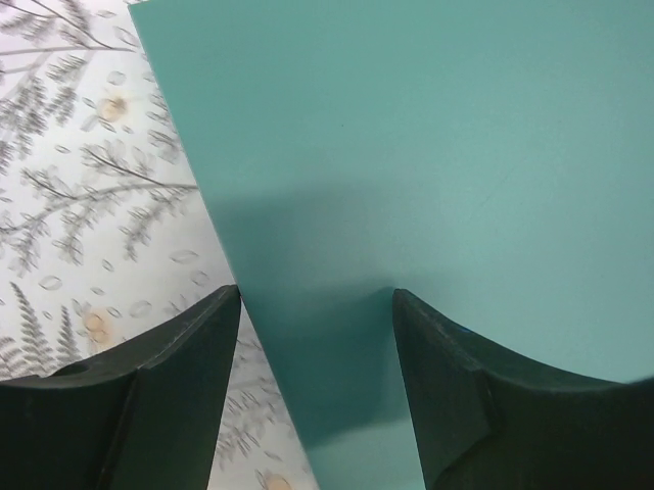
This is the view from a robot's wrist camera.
The direct distance between the surface at <416, 411> and the surface at <182, 459> works out to 2.5 inches.
Depth-wise, of the surface at <182, 459> and the surface at <88, 175>, the nearer is the surface at <182, 459>.
Of the two, the surface at <416, 411> and the surface at <238, 347>, the farther is the surface at <238, 347>.
The picture puts the surface at <392, 50> at a depth of 5.7 inches.
The segment joining the surface at <560, 458> and the surface at <76, 219> has a length of 7.5 inches.
The picture puts the surface at <76, 219> at a depth of 6.9 inches.
Measured from the camera, the surface at <560, 458> is 2.0 inches away.
In the real scene, the surface at <392, 50> and the surface at <238, 347> are separated by 5.2 inches, point to point.
